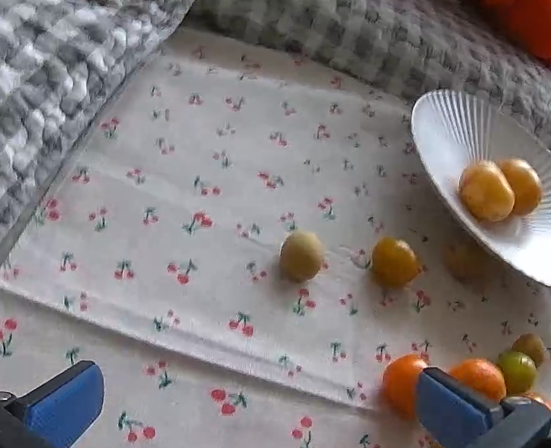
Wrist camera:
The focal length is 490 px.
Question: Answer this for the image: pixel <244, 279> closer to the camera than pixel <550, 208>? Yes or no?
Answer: Yes.

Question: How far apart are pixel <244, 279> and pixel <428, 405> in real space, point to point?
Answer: 0.155 m.

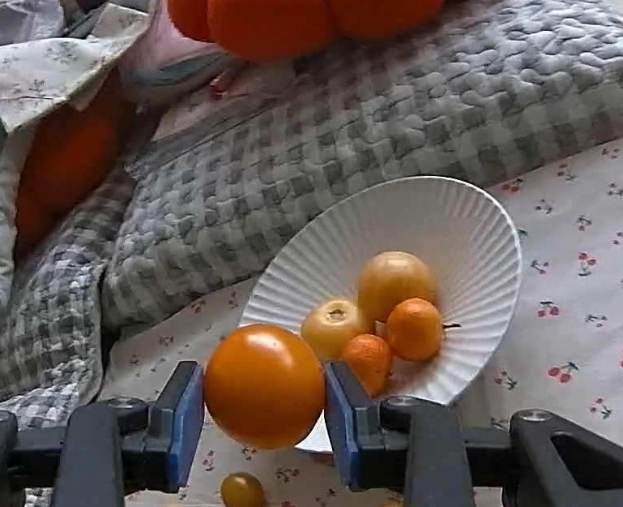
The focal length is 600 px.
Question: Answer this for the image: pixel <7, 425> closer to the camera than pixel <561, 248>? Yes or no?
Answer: Yes.

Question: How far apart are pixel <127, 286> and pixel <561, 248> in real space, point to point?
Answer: 0.396 m.

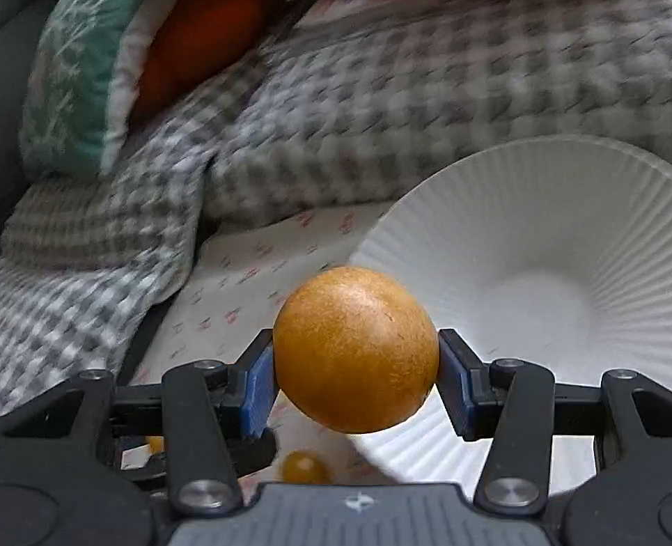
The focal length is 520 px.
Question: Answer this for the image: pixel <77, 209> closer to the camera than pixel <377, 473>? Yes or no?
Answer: No.

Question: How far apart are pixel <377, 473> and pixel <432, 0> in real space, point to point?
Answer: 0.380 m.

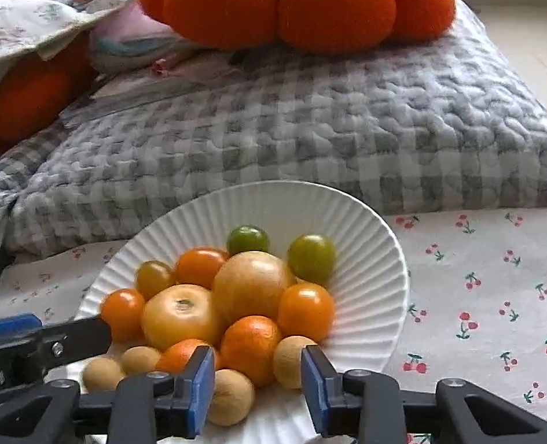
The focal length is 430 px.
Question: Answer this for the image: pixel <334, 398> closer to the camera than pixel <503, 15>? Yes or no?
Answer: Yes.

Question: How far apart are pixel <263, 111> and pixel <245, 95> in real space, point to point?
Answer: 0.043 m.

